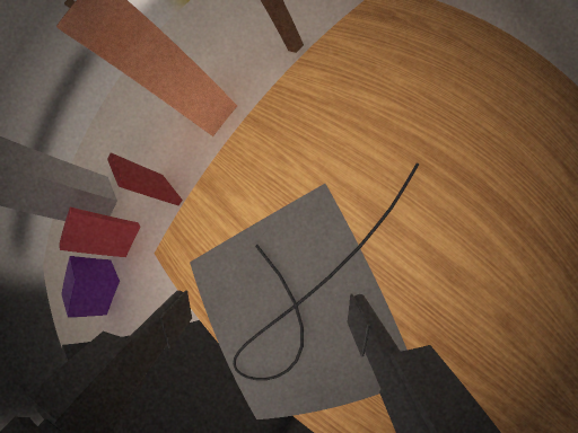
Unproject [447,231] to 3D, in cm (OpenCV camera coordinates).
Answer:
(19.1, 1.8, 23.2)

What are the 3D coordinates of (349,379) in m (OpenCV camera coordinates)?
(0.077, 0.208, 0.237)

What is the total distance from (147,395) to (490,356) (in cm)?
67.1

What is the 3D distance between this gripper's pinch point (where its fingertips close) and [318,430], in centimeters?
27.7

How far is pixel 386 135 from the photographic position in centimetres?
28.0

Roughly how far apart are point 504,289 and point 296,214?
29.8 cm

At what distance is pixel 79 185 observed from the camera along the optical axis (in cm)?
142.1

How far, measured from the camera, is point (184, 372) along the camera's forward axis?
1.660ft

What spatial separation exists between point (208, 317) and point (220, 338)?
0.129 ft

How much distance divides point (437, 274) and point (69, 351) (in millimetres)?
720

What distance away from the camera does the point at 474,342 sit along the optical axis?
190 mm

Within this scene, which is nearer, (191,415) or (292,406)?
(292,406)

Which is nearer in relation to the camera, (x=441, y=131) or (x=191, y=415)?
(x=441, y=131)

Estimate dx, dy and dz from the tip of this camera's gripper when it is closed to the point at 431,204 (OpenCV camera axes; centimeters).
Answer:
(18.8, -7.1, 11.4)

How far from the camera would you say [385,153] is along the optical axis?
0.907 ft

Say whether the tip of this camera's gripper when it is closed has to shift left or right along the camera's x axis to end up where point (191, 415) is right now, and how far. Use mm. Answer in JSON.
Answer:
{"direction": "left", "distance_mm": 230}

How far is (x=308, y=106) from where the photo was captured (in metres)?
0.330

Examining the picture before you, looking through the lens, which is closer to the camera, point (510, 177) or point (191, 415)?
point (510, 177)

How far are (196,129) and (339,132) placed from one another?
150.9cm

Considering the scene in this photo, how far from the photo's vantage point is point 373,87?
11.76 inches

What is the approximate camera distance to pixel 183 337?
63.0cm

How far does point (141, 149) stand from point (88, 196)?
0.663 m

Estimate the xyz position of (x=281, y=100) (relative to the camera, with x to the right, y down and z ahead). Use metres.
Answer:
(-0.012, -0.192, 0.351)

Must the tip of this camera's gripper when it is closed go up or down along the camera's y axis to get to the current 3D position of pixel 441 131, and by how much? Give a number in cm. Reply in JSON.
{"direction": "up", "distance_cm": 17.2}

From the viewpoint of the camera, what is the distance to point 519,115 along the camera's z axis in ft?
0.669
